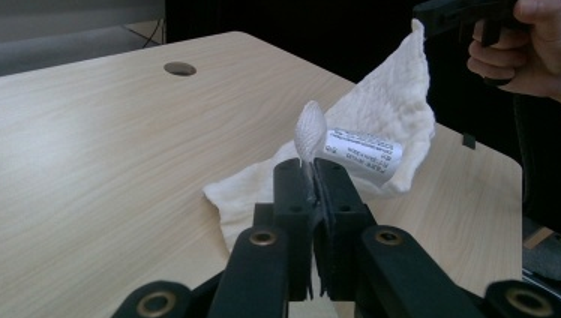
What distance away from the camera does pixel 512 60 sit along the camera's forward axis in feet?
1.047

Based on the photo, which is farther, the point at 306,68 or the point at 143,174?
the point at 306,68

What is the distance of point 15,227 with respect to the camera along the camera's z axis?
24.5 cm

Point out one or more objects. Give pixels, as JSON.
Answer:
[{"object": "white printed care label", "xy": [363, 150]}]

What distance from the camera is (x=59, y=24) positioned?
1375mm

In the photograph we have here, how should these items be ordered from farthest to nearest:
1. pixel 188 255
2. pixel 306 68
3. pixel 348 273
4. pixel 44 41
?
pixel 44 41, pixel 306 68, pixel 188 255, pixel 348 273

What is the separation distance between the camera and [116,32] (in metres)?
1.815

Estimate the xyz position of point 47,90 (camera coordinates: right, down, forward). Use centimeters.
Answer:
(-28.2, -8.2, 38.8)

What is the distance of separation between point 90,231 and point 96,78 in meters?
0.262

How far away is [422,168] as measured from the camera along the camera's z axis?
443 mm

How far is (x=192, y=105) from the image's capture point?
43.8 cm

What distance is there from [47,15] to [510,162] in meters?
1.652

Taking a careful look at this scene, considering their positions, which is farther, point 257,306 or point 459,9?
point 459,9

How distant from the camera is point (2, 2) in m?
1.179

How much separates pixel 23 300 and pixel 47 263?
28 millimetres

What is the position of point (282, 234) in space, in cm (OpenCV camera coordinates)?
(0.0, 1.7, 7.1)

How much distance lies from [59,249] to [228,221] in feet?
0.433

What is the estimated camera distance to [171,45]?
57.5cm
